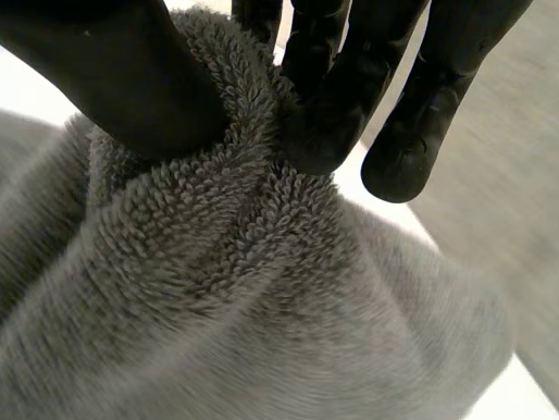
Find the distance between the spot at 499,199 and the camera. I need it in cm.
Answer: 61.5
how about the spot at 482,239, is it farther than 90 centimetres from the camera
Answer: nope
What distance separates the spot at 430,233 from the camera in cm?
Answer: 67.7
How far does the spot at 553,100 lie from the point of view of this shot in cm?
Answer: 58.2
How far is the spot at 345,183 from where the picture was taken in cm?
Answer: 61.4
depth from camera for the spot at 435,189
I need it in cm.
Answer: 68.0
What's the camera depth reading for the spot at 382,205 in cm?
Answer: 64.6
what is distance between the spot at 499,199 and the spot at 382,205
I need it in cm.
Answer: 16.1
